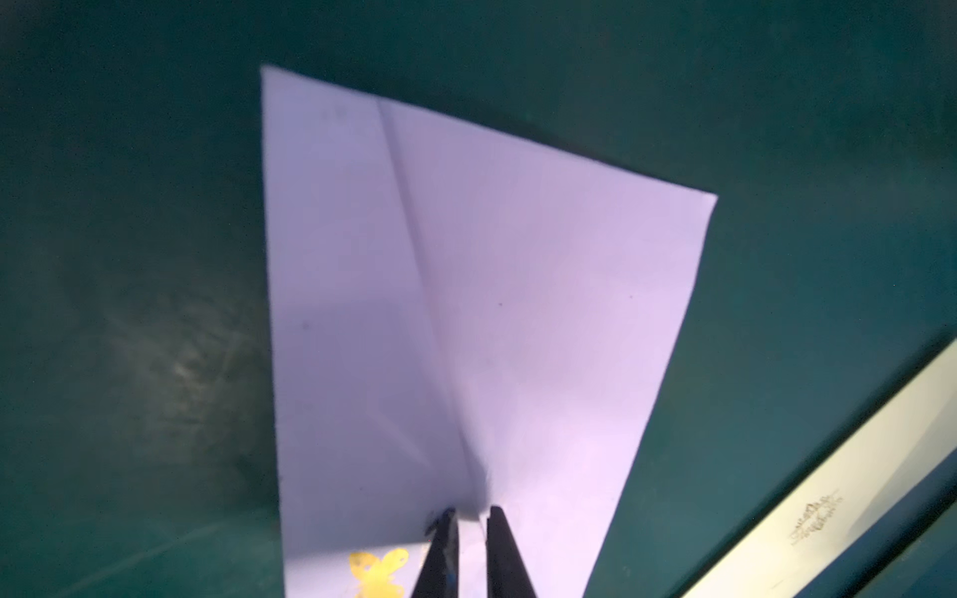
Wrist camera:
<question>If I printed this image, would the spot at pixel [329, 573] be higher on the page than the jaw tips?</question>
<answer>no</answer>
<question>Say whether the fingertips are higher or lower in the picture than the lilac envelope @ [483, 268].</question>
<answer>lower</answer>
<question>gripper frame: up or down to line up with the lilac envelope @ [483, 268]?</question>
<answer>up</answer>
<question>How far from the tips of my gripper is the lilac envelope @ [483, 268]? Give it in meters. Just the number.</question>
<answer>0.063</answer>
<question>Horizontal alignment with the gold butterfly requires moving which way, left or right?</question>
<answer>left</answer>
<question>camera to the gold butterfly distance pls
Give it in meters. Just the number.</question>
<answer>0.103</answer>
